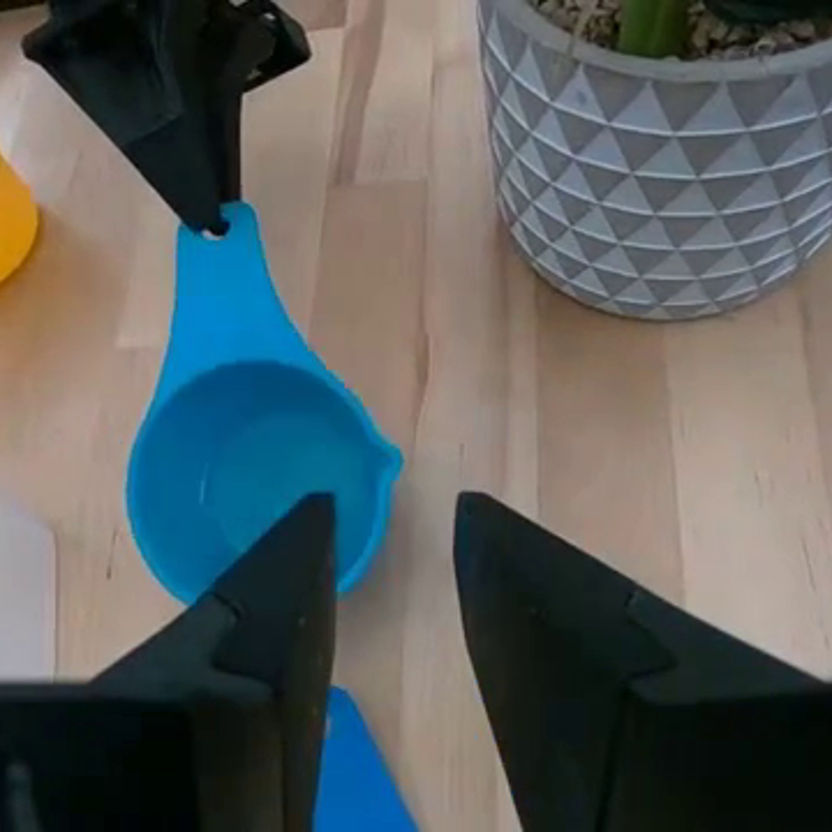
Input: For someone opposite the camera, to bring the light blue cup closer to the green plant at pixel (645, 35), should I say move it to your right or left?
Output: left
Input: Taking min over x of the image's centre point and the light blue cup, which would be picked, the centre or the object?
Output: the object
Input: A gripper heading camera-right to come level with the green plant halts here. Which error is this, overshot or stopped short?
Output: stopped short
